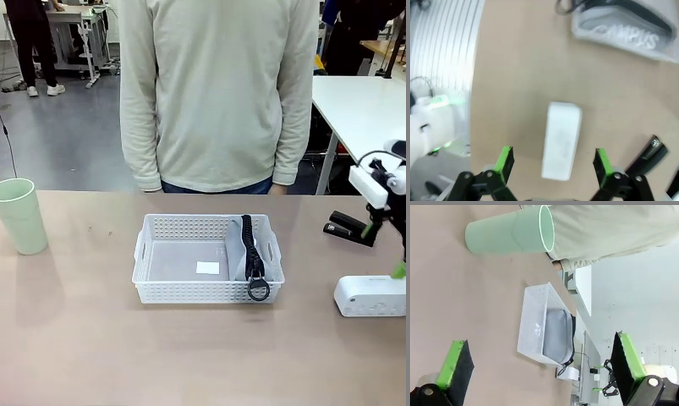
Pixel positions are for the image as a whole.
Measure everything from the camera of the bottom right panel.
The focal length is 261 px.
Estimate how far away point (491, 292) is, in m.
0.579
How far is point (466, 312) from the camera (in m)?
0.487
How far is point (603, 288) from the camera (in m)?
3.376
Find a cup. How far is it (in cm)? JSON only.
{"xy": [508, 234], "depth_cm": 45.6}
